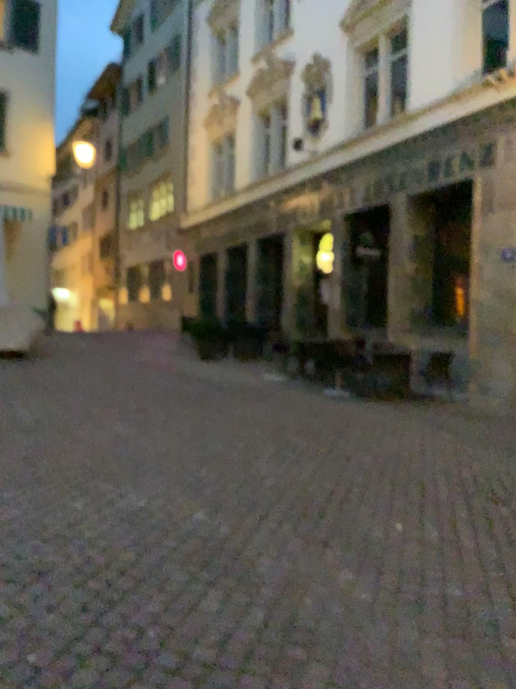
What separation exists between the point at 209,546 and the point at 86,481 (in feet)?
3.89

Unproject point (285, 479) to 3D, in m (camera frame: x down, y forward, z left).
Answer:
(1.07, 4.40, -0.21)

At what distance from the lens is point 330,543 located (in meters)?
3.31

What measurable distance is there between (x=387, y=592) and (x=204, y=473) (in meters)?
1.86

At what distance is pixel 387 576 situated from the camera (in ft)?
9.69

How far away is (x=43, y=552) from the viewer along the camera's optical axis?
113 inches

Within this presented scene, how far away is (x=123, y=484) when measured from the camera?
3.93 metres

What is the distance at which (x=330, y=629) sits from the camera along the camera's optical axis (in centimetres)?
243

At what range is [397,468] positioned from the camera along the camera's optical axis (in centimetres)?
494

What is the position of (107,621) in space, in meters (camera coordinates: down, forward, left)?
(1.15, 2.35, 0.60)

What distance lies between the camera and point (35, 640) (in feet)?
7.15

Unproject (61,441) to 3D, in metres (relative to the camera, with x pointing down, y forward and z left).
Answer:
(0.85, 4.75, 1.59)

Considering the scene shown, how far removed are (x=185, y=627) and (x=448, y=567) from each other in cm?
152

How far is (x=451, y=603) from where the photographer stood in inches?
108

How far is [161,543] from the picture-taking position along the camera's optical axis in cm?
310
